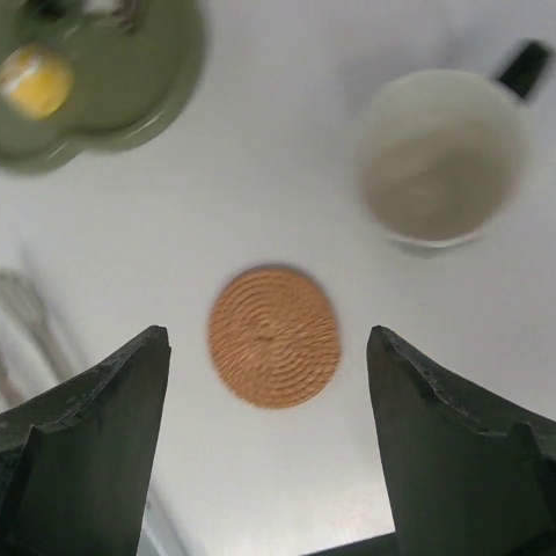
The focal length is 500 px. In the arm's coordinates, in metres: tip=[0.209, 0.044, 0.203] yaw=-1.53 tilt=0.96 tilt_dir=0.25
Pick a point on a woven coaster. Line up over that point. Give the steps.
Woven coaster: pixel (275, 348)
Spot straight below the gripper: (351, 313)
Error right in the picture ~ -0.053 m
Error up in the picture ~ -0.025 m
Picture right, in the arm's axes = (cos(yaw), sin(yaw)) = (cos(-1.53), sin(-1.53)) = (0.041, -0.999)
Picture up, in the arm's axes = (-sin(yaw), cos(yaw)) = (0.999, 0.041)
Move = error right * picture right + error up * picture up = -0.053 * (0.041, -0.999) + (-0.025) * (0.999, 0.041) = (-0.027, 0.052) m
New position = tip + move = (0.209, 0.044) + (-0.027, 0.052) = (0.182, 0.096) m
Distance to move = sqrt((-0.027)**2 + 0.052**2) = 0.059 m
Lined up before the move (within 0.02 m)? 0.059 >= 0.02, so no
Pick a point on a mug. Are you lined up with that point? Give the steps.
Mug: pixel (445, 139)
Spot straight below the gripper: (351, 313)
Error right in the picture ~ 0.058 m
Error up in the picture ~ 0.093 m
Picture right, in the arm's axes = (cos(yaw), sin(yaw)) = (cos(-1.53), sin(-1.53)) = (0.041, -0.999)
Picture up, in the arm's axes = (-sin(yaw), cos(yaw)) = (0.999, 0.041)
Move = error right * picture right + error up * picture up = 0.058 * (0.041, -0.999) + 0.093 * (0.999, 0.041) = (0.095, -0.054) m
New position = tip + move = (0.209, 0.044) + (0.095, -0.054) = (0.304, -0.010) m
Distance to move = sqrt(0.095**2 + (-0.054)**2) = 0.109 m
Lined up (within 0.02 m)? 0.109 >= 0.02, so no
